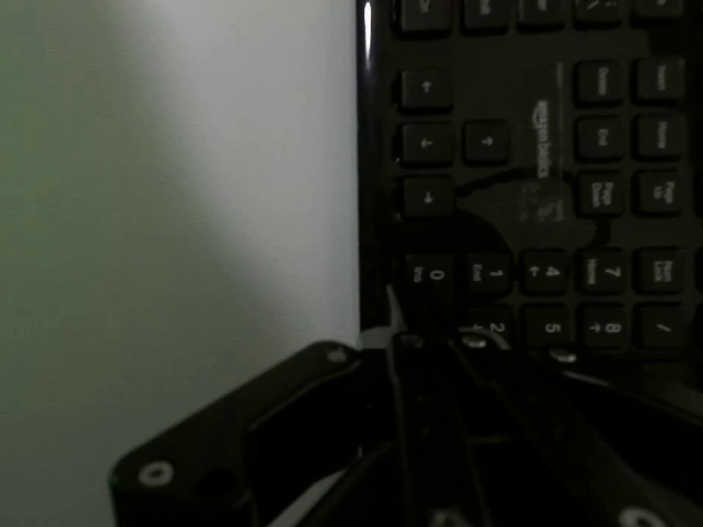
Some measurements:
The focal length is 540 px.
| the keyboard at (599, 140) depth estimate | 7.5 inches. |
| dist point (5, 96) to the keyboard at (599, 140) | 8.3 inches. |
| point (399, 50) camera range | 7.5 inches. |
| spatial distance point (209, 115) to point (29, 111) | 2.6 inches. |
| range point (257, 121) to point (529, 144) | 3.8 inches. |
